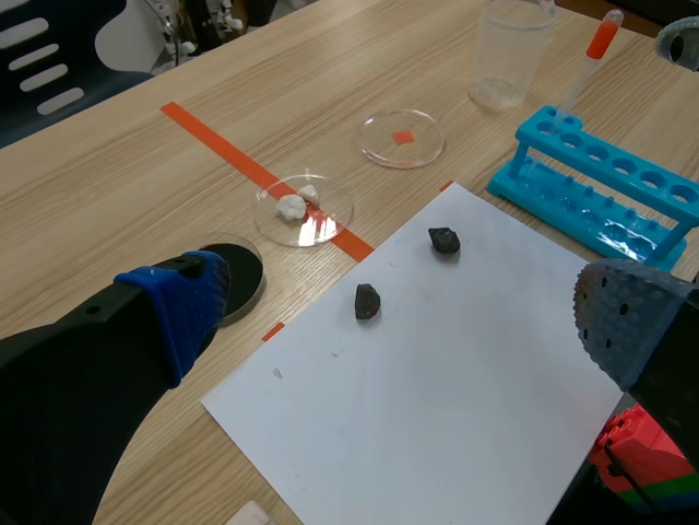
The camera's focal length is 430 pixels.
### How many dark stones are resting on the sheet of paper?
There are two dark stones on the sheet of paper.

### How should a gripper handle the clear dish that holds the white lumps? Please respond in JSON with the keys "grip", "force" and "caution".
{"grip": "hold the dish by opposite sides of its rim", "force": "gentle", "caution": "keep the dish level so that the white lumps do not slide out"}

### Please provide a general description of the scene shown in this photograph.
The photograph shows a light wooden table, viewed from above, with various laboratory-style items arranged upon it alongside a sheet of paper. Clear dishes, a rack and a transparent cup stand on the table, and strips of tape mark parts of its surface. Gripper parts are visible at the left and right edges, and part of a dark chair appears in the upper left corner.

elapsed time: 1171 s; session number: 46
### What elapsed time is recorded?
1171 s

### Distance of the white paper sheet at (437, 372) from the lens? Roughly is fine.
about 310 millimeters

